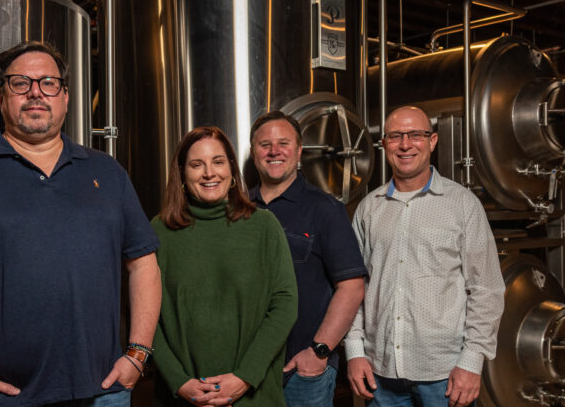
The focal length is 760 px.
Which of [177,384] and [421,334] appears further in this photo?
[421,334]

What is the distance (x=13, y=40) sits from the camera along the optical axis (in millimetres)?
2303

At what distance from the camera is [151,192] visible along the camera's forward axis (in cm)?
298

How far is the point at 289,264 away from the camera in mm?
2171

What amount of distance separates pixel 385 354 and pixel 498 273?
0.46 meters

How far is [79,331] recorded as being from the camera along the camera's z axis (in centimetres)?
176

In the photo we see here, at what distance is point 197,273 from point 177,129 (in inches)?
38.6

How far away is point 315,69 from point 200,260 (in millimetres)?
1243

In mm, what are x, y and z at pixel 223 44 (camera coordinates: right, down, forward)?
(-224, -601, 2902)

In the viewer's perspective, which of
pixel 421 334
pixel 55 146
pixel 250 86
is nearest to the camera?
pixel 55 146

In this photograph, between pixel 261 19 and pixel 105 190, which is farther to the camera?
pixel 261 19

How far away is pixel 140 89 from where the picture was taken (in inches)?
119

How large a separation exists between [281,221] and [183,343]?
57 centimetres

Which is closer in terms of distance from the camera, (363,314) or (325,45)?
(363,314)

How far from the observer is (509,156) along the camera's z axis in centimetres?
401

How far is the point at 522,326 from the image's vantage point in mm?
3929

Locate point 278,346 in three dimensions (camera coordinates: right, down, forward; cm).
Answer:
(-1, 40, 210)

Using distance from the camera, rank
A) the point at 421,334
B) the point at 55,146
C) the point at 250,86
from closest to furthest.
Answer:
1. the point at 55,146
2. the point at 421,334
3. the point at 250,86

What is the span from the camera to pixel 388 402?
247cm

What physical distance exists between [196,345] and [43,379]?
454mm

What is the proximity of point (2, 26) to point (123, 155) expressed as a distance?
3.00ft

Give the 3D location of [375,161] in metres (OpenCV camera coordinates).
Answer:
(0.46, -0.21, 3.81)

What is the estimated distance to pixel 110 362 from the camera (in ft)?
6.15
